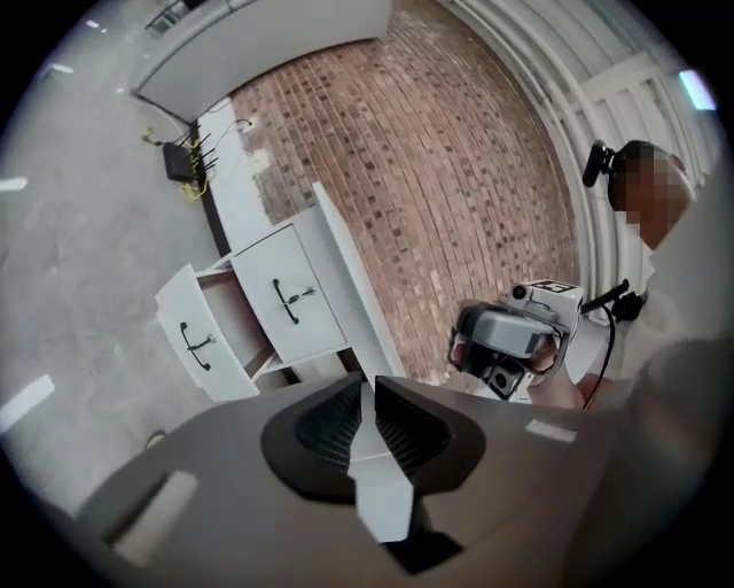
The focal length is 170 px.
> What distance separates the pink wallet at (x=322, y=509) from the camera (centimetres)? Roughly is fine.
Not in this picture
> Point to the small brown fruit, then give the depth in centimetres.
Not in the image
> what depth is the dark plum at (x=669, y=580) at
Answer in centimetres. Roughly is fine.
Not visible
